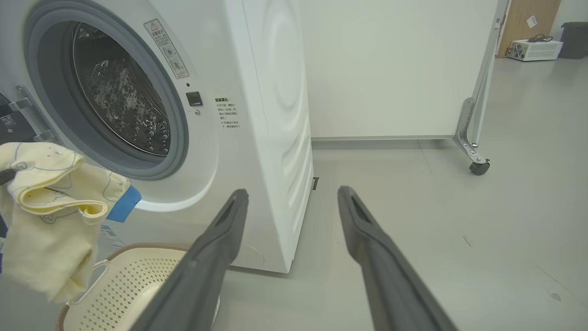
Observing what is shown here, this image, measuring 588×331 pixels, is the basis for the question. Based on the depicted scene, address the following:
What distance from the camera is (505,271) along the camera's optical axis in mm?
520

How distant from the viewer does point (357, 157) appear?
1.010 m

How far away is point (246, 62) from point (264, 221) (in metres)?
0.294

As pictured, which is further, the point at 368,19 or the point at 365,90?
the point at 365,90

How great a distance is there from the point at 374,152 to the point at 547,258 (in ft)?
2.083

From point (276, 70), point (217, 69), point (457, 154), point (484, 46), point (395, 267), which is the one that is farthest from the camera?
point (457, 154)

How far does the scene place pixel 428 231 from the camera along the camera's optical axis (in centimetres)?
64.9

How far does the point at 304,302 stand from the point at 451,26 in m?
0.948

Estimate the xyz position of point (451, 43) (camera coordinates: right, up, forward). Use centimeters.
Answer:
(54.1, 41.6, 76.2)

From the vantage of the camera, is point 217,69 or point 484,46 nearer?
point 217,69

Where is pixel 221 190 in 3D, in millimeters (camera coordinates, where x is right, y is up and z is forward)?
(-136, -47, 432)

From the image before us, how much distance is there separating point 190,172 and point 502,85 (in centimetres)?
208.5

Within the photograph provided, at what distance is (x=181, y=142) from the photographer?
0.407 meters

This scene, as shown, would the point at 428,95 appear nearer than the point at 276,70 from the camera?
No

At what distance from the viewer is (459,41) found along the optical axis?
754 mm

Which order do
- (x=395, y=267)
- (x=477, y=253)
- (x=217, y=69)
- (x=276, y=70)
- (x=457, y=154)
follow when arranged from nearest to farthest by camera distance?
1. (x=395, y=267)
2. (x=217, y=69)
3. (x=276, y=70)
4. (x=477, y=253)
5. (x=457, y=154)

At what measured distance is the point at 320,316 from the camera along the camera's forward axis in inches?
19.53

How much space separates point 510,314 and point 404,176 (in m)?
0.497

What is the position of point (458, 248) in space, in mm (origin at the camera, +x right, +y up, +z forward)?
(434, -218, 590)

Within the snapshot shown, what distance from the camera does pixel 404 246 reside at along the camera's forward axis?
615 mm

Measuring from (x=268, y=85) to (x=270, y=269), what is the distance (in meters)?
0.431

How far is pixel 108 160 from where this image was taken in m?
0.487

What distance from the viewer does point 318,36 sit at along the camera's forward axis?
0.815 metres
